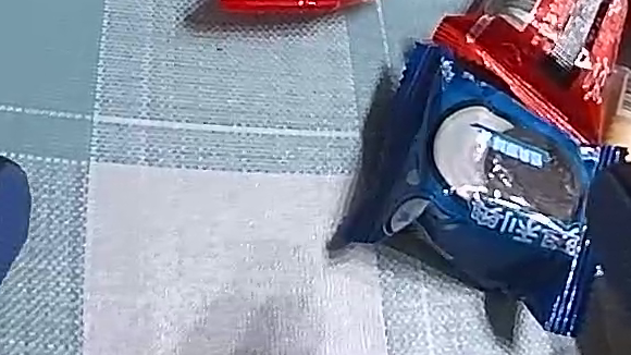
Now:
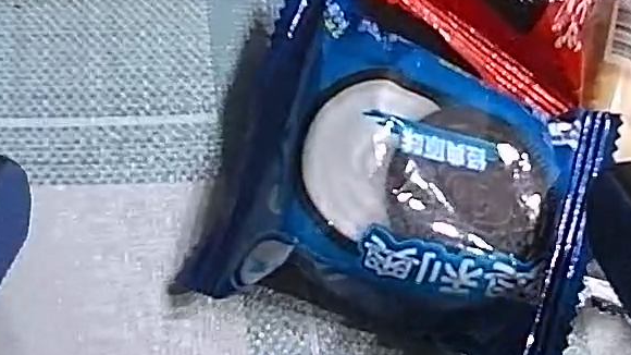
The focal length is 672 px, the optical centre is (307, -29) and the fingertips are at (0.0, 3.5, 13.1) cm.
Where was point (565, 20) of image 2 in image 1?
[591, 82]
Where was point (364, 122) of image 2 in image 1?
[470, 130]
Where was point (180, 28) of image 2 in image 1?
[333, 74]
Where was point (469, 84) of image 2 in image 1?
[530, 116]
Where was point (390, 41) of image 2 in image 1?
[481, 86]
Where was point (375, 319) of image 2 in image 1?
[462, 274]
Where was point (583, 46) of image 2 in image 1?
[603, 101]
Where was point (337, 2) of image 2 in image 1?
[447, 60]
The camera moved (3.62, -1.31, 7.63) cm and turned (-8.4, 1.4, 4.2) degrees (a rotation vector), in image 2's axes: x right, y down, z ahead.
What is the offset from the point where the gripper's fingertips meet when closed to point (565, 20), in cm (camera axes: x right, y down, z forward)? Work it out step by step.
Match in image 1: (591, 82)
Lens distortion: too large to triangulate
Depth by eye: about 15.8 cm
Right of the camera: about 6.4 cm
Down from the camera: about 1.2 cm
From the fingertips = (right, down, depth) - fingertips = (6.4, 1.2, 15.8) - (0.0, 3.5, 13.1) = (6.4, -2.3, 2.7) cm
If I closed now, would that point be between the fingertips? no
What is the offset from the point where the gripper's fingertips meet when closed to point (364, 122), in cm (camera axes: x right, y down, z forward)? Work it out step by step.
Match in image 1: (470, 130)
Lens distortion: small
With the camera's turn undone = (470, 130) rotated by (8.4, -1.4, -4.2) degrees = (457, 17)
Disparity in y = 17 - 122 = -105 px
Pixels from centre = 17 - (-29) = 46 px
Depth = (focal length * move down - pixels from centre * move ahead) / disparity = (672 * (-1.31) - 46 * 7.63) / (-105) = (-880.32 - 350.98) / (-105) = -1231.3 / (-105) = 11.7 cm
Right of the camera = (x - centre x) * depth / focal length = (364 - 307) * 11.7 / 672 = 1.0 cm
Down from the camera = (y - centre y) * depth / focal length = (122 - (-29)) * 11.7 / 672 = 2.6 cm
From the fingertips = (right, down, depth) - fingertips = (1.0, 2.6, 11.7) - (0.0, 3.5, 13.1) = (1.0, -0.9, -1.4) cm
If I closed now, would that point be between the fingertips? maybe
